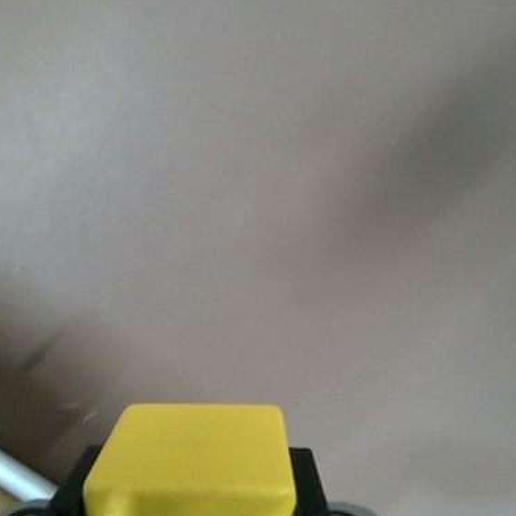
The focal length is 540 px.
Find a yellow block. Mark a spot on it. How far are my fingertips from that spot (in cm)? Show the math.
Where the fingertips would meet: pixel (201, 477), depth ≈ 16.4 cm
Yellow block: pixel (188, 489), depth ≈ 12.0 cm
Ahead = object depth - fingertip depth = 12.0 - 16.4 = -4.4 cm
Right of the fingertips ≈ 0.0 cm
Down from the fingertips ≈ -1.4 cm
Distance = √(ahead² + right² + down²) = √((-4.4)² + 0.0² + (-1.4)²) = 4.6 cm
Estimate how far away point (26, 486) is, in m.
0.383
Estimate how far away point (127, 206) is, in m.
0.468
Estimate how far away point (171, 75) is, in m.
0.432
